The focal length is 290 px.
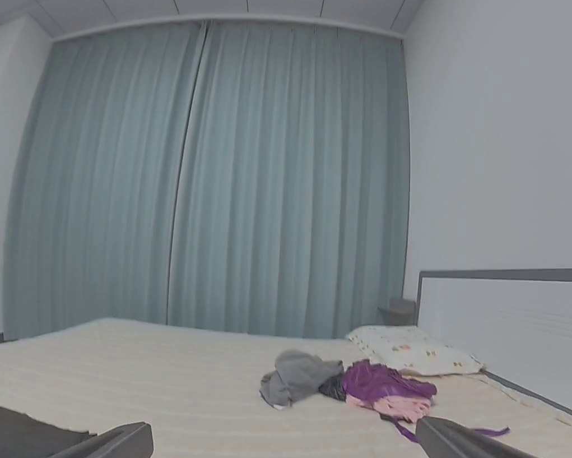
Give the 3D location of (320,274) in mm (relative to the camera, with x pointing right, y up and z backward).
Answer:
(240, -313, -2004)

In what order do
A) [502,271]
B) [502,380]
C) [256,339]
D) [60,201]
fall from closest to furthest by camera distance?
[502,380] < [502,271] < [256,339] < [60,201]

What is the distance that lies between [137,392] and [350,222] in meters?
1.73

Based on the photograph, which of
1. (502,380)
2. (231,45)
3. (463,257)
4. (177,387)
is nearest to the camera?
(177,387)

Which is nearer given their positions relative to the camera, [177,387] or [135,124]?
[177,387]

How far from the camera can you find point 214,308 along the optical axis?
1928mm

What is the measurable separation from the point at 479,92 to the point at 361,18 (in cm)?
145.8

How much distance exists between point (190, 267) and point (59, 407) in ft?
4.87

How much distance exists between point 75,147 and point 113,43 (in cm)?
105.2

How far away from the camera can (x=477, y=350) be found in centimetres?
106.0

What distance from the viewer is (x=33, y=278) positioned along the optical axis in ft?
6.19

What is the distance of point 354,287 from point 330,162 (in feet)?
3.02

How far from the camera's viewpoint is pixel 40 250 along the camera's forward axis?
6.324 ft

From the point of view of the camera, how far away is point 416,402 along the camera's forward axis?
67.0 centimetres

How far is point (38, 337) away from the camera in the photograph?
3.214ft

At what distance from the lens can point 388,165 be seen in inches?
84.53

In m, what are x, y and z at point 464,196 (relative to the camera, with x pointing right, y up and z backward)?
(0.922, 0.193, -1.388)

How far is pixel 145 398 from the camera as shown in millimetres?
641

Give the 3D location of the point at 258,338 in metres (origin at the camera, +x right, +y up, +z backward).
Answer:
(-0.155, -0.616, -1.556)

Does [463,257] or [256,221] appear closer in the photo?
[463,257]

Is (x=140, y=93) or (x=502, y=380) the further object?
(x=140, y=93)

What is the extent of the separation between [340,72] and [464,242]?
1.66 metres

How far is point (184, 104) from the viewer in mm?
2139
